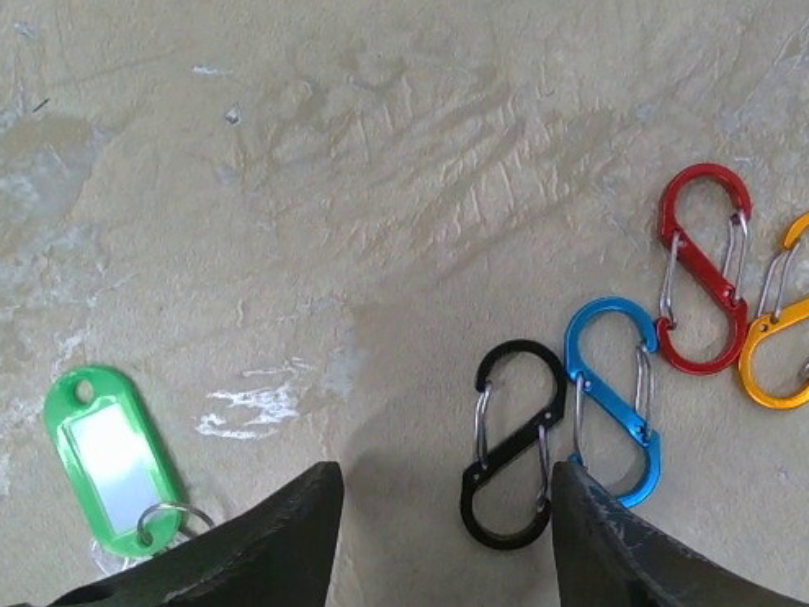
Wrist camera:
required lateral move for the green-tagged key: Left.
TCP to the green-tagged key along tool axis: 0.013 m.
